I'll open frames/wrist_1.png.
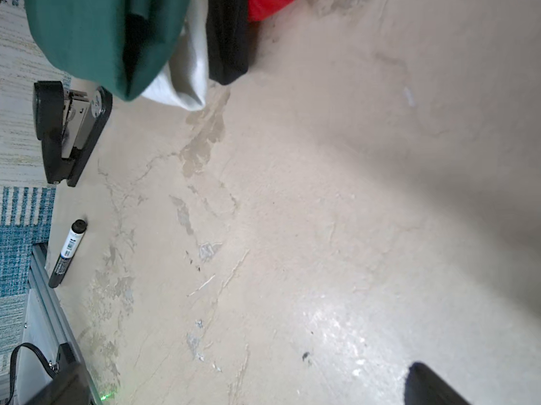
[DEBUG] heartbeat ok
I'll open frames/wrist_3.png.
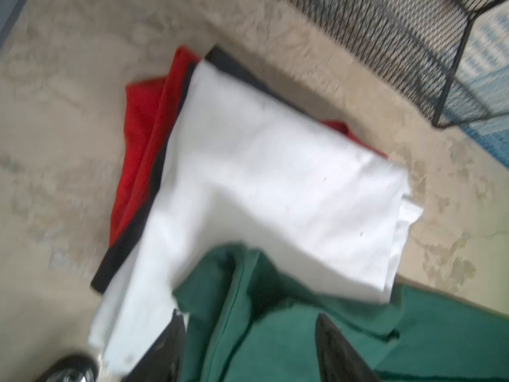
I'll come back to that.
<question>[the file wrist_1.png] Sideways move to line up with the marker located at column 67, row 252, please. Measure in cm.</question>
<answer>22.9 cm to the left</answer>
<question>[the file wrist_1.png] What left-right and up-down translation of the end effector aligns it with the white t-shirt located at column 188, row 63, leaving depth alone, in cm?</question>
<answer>2.8 cm to the left; 7.0 cm up</answer>
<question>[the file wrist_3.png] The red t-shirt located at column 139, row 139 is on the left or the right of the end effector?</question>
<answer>left</answer>
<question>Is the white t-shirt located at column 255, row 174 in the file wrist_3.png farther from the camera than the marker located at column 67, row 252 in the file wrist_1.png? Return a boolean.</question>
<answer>false</answer>
